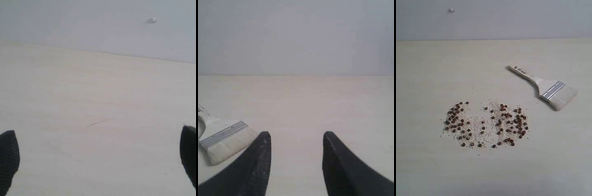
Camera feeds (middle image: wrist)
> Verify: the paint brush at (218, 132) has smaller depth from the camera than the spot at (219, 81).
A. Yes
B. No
A.
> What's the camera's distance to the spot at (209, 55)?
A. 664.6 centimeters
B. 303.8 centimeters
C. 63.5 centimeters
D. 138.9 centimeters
C.
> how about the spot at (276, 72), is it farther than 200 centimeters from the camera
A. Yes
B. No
B.
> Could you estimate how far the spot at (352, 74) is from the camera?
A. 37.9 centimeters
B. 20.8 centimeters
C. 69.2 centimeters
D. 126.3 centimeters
C.
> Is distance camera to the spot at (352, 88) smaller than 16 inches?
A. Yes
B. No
B.
